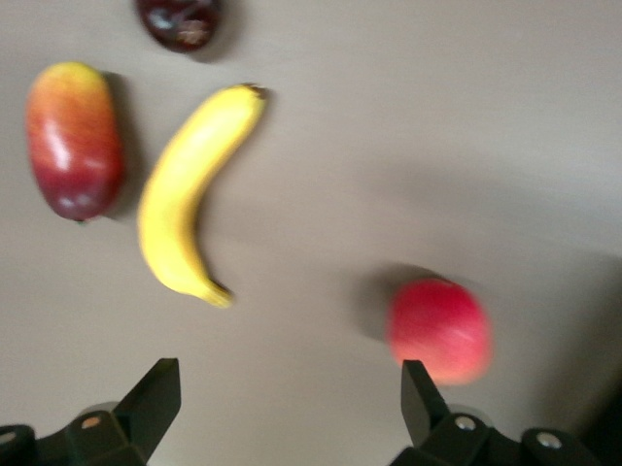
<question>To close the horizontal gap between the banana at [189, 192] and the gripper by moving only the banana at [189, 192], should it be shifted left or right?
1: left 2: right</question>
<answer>2</answer>
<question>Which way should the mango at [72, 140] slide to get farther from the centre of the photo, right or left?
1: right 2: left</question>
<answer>2</answer>
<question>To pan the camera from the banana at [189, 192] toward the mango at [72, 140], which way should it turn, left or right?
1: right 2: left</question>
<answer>2</answer>
